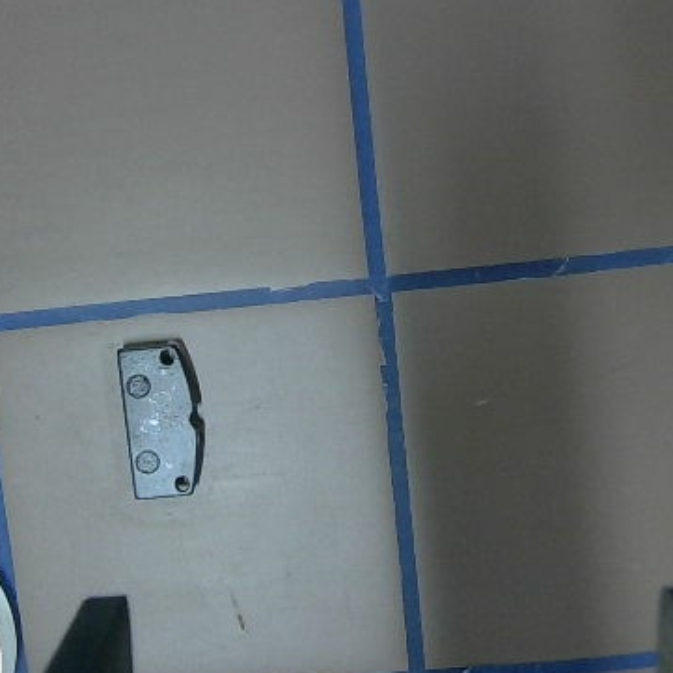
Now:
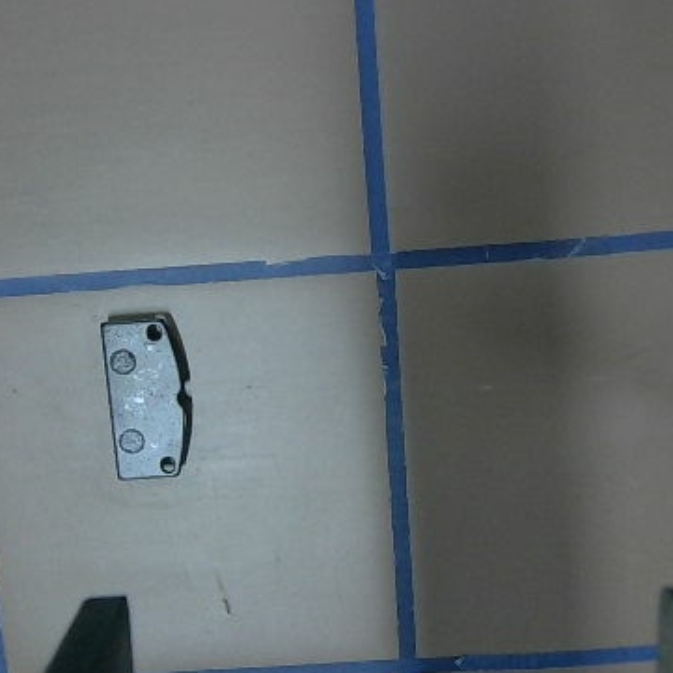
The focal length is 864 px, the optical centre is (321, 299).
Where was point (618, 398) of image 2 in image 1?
[608, 409]
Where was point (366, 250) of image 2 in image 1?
[364, 275]
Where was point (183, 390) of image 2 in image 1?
[195, 412]
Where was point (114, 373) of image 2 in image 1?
[130, 397]
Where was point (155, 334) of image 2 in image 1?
[168, 359]
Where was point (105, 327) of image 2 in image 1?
[121, 353]
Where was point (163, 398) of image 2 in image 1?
[176, 419]
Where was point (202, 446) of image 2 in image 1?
[214, 465]
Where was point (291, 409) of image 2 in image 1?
[298, 427]
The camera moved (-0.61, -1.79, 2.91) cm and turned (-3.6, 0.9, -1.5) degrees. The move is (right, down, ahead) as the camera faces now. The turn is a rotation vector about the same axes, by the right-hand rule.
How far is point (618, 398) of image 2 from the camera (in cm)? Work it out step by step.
Same point in image 1: (608, 409)
Lens distortion: small
Without the rotation = (608, 409) rotated by (3.6, -0.9, 1.5) degrees = (589, 361)
Disparity in y = 361 − 398 = -37 px
Pixels from centre = 361 − 299 = 62 px
Depth = (focal length × move down − pixels from centre × move ahead) / disparity = (864 × (-1.79) − 62 × 2.91) / (-37) = (-1546.56 − 180.42) / (-37) = -1726.98 / (-37) = 46.7 cm
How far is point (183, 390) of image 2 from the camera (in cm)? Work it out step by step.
Same point in image 1: (195, 412)
Lens distortion: small
Without the rotation = (195, 412) rotated by (3.6, -0.9, 1.5) degrees = (180, 354)
Disparity in y = 354 − 390 = -36 px
Pixels from centre = 354 − 299 = 55 px
Depth = (focal length × move down − pixels from centre × move ahead) / disparity = (864 × (-1.79) − 55 × 2.91) / (-36) = (-1546.56 − 160.05) / (-36) = -1706.61 / (-36) = 47.4 cm
